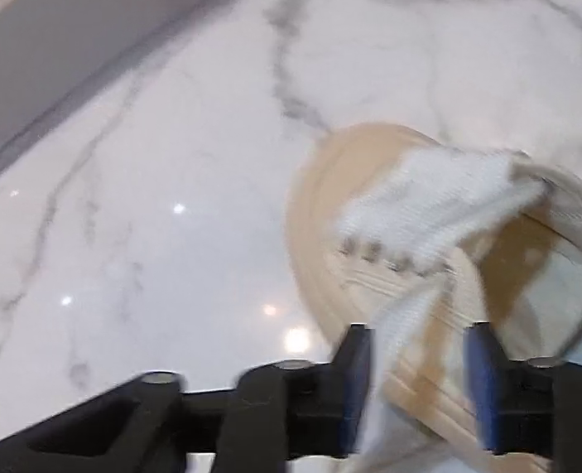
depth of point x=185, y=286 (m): 0.366
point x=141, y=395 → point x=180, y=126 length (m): 0.400
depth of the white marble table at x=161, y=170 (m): 0.447
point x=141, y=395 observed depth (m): 0.094
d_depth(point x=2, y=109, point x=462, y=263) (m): 1.201
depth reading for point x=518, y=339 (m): 0.223
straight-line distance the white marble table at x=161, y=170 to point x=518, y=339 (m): 0.301
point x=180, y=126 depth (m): 0.473
